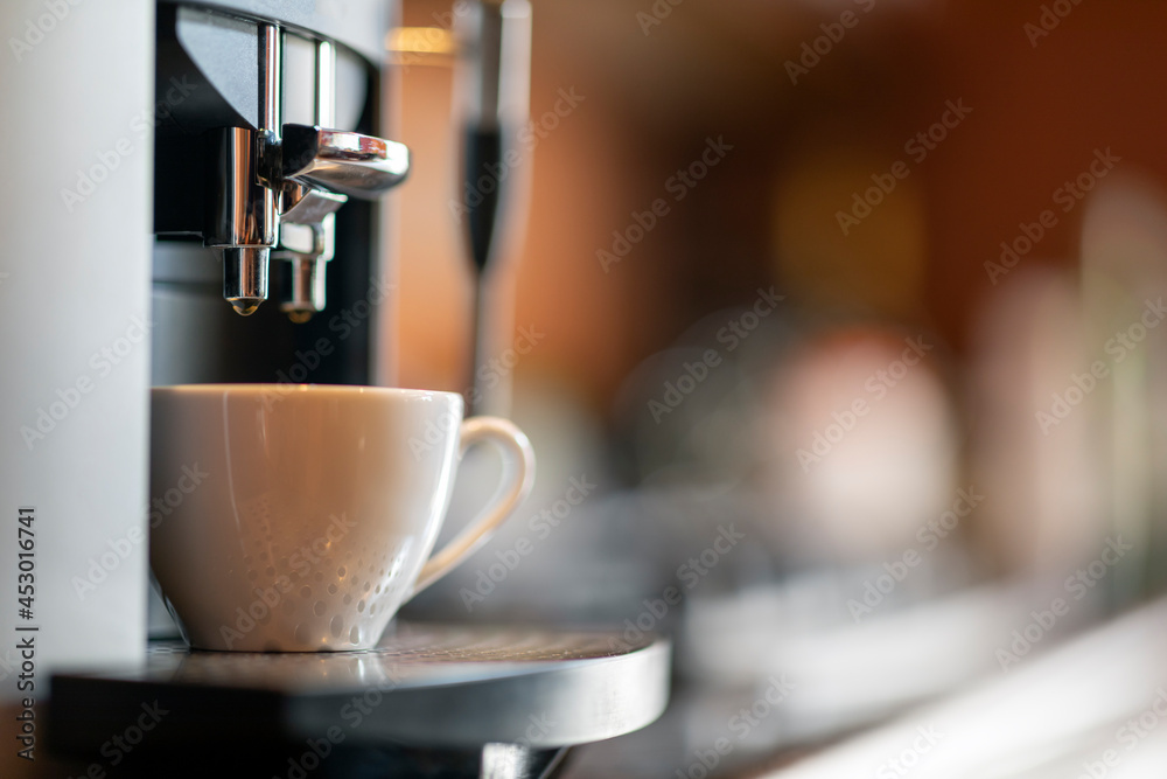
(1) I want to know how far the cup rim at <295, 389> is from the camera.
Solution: 0.485 meters
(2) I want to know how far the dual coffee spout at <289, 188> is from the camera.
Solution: 0.478 meters
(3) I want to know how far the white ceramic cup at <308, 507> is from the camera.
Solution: 0.483 meters
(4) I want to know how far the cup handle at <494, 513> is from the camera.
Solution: 0.561 meters
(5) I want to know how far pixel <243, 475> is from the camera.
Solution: 0.482 meters
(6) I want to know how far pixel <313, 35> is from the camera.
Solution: 0.497 meters
